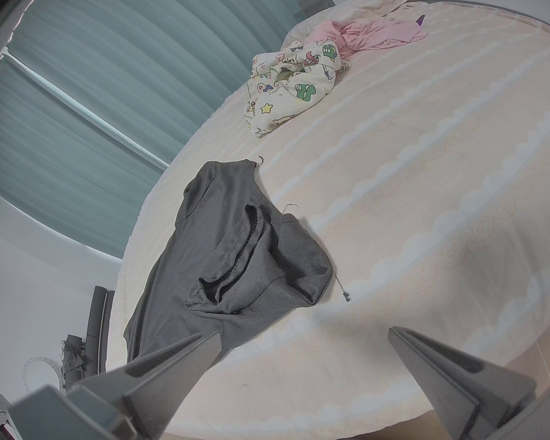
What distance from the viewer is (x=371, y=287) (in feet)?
0.378

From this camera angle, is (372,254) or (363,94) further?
(363,94)

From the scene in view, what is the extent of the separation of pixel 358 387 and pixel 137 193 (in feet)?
7.308

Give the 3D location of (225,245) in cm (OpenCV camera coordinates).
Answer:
(-6.5, 3.3, 23.7)

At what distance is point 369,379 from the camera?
0.280 feet

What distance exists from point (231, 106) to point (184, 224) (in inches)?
27.51

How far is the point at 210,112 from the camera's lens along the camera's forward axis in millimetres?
1413

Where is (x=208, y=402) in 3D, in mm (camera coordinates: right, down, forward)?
(-86, 208, 151)

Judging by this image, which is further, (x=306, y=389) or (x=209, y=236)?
(x=209, y=236)

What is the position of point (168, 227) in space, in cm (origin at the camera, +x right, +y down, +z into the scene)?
(-32.0, 1.6, 52.1)

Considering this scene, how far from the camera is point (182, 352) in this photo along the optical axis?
0.198ft

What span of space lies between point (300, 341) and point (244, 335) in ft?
0.189

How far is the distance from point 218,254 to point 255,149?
21.9cm

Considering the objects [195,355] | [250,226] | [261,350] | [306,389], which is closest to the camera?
[195,355]

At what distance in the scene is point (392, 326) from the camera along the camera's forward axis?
3.70 inches

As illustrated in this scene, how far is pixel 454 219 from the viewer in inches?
3.76

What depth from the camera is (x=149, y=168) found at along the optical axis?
1574 mm

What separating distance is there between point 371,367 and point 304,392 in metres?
0.057

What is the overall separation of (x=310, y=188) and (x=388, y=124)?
120mm

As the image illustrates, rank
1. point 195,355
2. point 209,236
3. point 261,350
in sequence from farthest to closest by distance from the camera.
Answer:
1. point 209,236
2. point 261,350
3. point 195,355

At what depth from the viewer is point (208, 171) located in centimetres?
40.7

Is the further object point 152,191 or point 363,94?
point 152,191

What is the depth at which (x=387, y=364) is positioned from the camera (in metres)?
0.084
